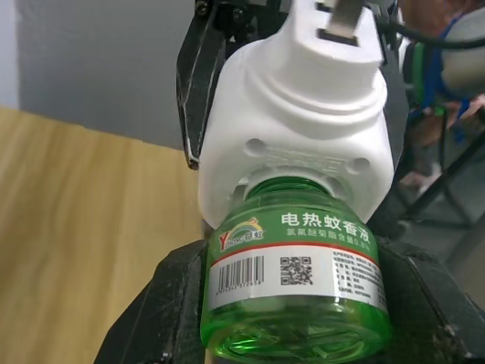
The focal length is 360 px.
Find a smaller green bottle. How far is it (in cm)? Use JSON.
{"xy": [294, 297], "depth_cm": 6.5}
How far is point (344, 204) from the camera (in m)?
0.082
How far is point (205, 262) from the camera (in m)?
0.083
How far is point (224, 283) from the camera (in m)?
0.072
